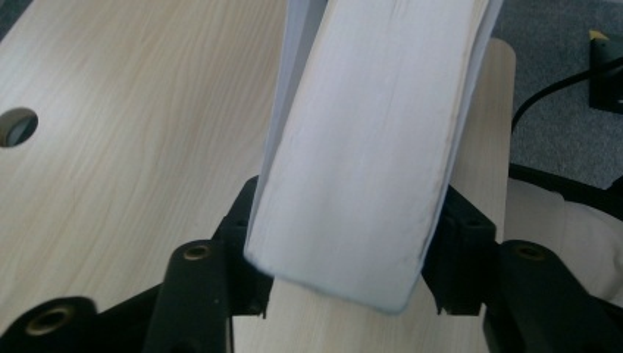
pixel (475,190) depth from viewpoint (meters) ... 0.31
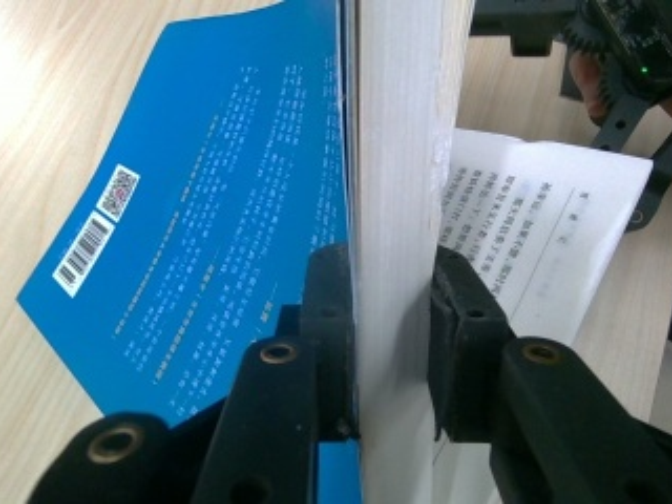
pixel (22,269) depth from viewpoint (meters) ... 0.27
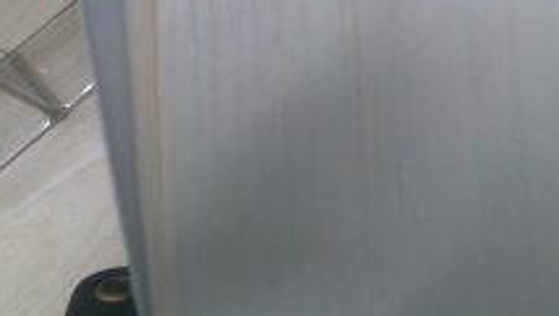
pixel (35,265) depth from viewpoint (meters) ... 0.30
